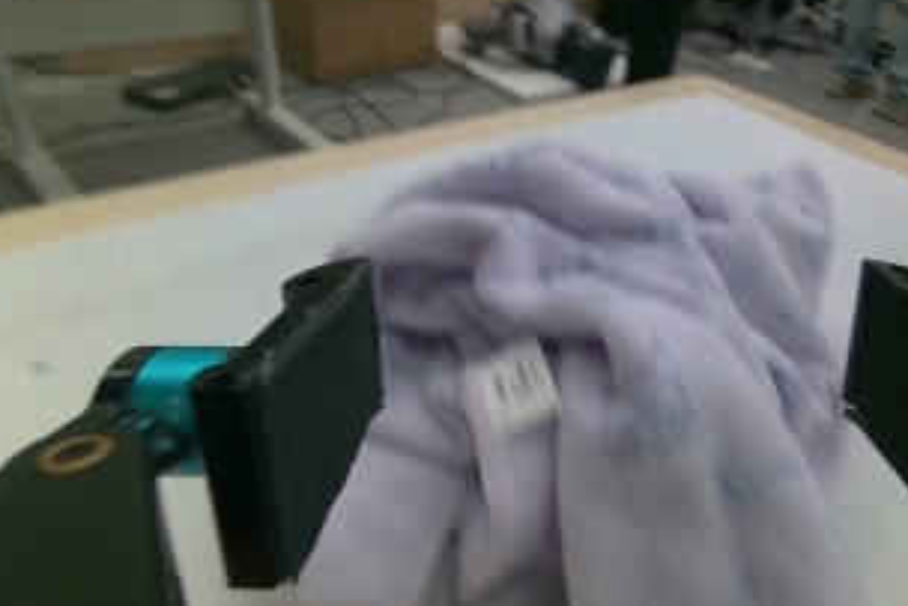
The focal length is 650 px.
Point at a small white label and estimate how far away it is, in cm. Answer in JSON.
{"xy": [512, 374], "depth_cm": 17.2}
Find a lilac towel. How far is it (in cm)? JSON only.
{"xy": [640, 511], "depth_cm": 14.6}
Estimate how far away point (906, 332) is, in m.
0.09
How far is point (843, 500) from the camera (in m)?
0.23
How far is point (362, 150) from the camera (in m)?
0.43
